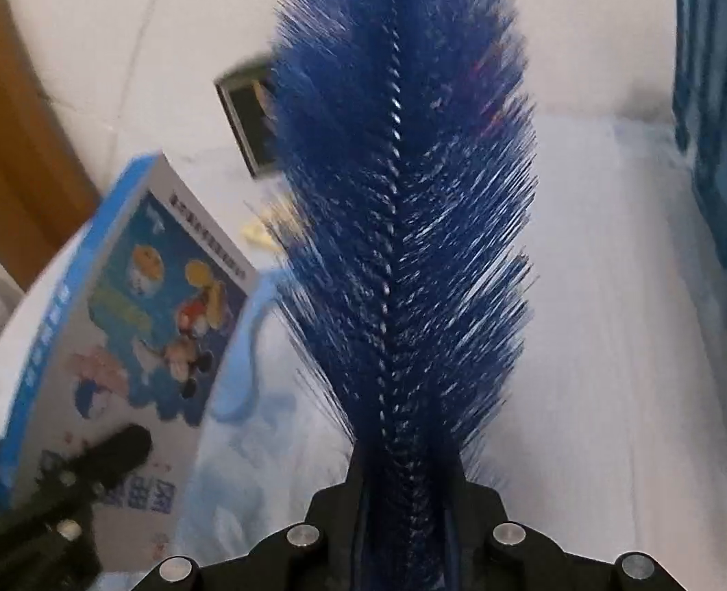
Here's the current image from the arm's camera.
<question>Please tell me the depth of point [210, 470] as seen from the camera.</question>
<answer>11 in</answer>
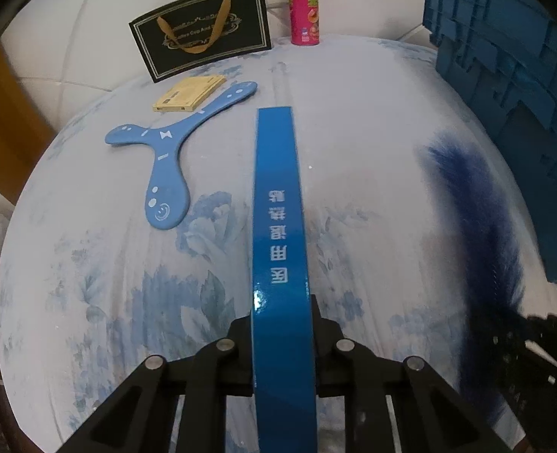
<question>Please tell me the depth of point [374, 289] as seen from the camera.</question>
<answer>7 in</answer>
